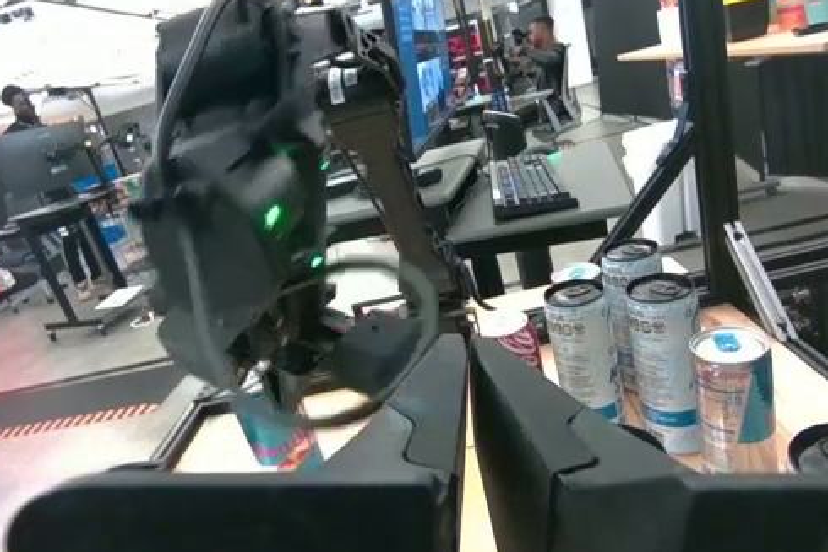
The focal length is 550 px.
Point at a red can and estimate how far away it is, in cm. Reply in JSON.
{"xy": [507, 326], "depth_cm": 53.2}
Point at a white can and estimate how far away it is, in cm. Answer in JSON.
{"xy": [661, 294], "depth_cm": 45.0}
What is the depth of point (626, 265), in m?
0.521
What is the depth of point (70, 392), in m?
3.219
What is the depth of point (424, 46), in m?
1.138
